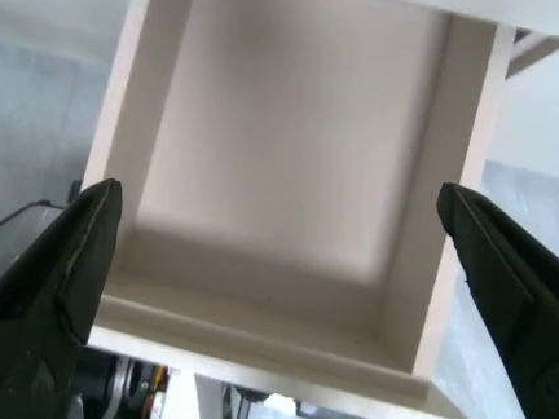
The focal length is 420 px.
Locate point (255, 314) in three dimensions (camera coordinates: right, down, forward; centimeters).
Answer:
(-2.6, 11.4, 45.9)

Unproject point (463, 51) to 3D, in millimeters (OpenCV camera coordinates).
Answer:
(191, -165, 451)

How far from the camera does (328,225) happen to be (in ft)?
1.725

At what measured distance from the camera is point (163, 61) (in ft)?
1.503

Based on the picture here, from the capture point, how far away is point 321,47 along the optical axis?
1.716ft

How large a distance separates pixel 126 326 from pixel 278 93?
323mm

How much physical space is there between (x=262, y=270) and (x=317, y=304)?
7.9 cm

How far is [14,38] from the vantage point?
654mm

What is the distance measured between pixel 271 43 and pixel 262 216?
21.4 cm

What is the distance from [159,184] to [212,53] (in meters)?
0.173

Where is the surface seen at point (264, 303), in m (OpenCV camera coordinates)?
(-0.019, 0.115, 0.521)

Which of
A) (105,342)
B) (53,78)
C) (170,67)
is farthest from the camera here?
(53,78)

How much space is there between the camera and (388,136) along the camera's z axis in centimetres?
52.8

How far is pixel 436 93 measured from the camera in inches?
20.01

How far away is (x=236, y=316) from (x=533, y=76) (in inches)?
14.84

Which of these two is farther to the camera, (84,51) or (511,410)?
(511,410)

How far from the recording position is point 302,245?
20.62 inches

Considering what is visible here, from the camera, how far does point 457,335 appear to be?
888 millimetres

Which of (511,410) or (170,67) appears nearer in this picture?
(170,67)

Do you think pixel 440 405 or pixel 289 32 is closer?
pixel 440 405

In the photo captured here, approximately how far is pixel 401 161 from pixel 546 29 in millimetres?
217

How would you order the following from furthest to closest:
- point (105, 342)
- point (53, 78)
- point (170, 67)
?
point (53, 78)
point (170, 67)
point (105, 342)

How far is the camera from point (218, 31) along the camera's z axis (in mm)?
512
